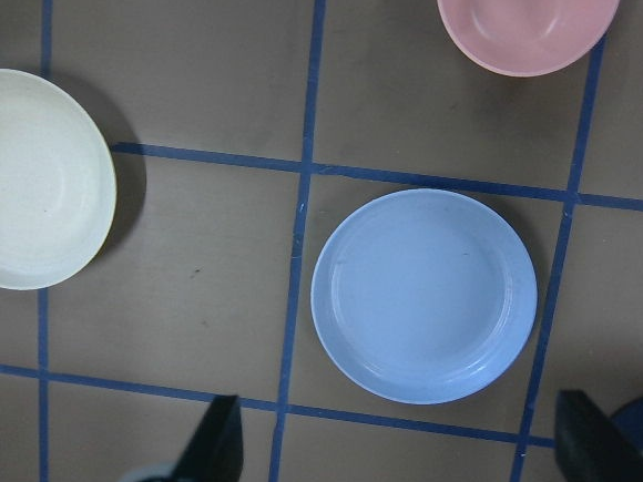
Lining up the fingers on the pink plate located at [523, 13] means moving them 12.5 cm right and 19.7 cm up.
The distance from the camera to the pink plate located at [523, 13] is 42.5 cm.
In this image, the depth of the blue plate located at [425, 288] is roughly 47.9 cm.
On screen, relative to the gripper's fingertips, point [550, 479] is lower.
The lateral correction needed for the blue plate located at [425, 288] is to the right.
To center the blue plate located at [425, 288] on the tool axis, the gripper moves 5.0 cm right and 4.2 cm down.
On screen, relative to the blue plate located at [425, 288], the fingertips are lower.
